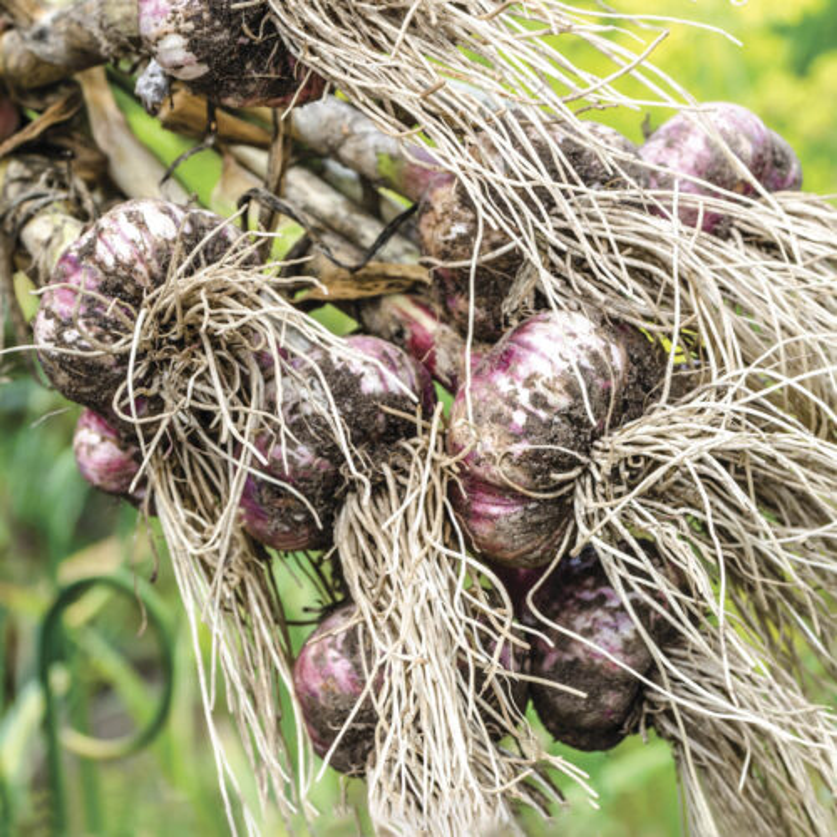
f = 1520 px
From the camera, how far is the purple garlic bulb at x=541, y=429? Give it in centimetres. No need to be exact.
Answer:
around 33 centimetres
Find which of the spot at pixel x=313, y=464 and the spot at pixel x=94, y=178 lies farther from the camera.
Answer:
the spot at pixel x=94, y=178
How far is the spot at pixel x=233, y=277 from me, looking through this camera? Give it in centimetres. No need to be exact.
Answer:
around 35 centimetres
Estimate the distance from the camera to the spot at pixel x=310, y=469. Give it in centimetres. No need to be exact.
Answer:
around 35 centimetres
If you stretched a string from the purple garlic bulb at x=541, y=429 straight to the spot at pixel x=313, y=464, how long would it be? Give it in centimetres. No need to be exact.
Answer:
around 6 centimetres
